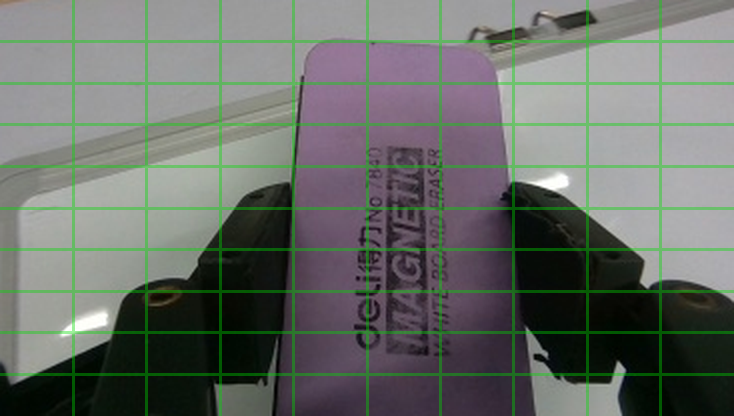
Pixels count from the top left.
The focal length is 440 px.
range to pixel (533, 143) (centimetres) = 16.7
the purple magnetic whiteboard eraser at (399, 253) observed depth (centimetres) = 8.4
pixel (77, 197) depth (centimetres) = 15.4
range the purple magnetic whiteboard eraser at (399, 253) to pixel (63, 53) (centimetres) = 20.5
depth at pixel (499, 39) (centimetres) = 18.7
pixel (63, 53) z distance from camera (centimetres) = 19.9
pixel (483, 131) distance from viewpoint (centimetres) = 9.6
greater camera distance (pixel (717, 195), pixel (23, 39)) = pixel (23, 39)
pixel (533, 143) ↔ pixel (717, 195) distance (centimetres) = 6.7
